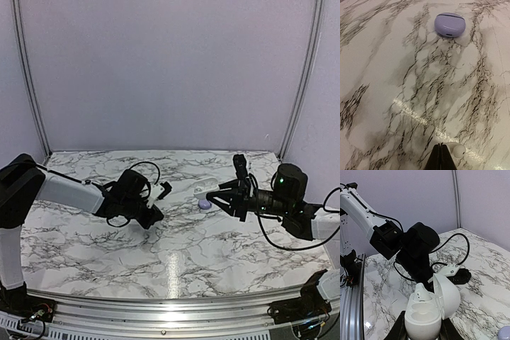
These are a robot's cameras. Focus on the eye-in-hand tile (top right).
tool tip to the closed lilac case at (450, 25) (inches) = 6.2
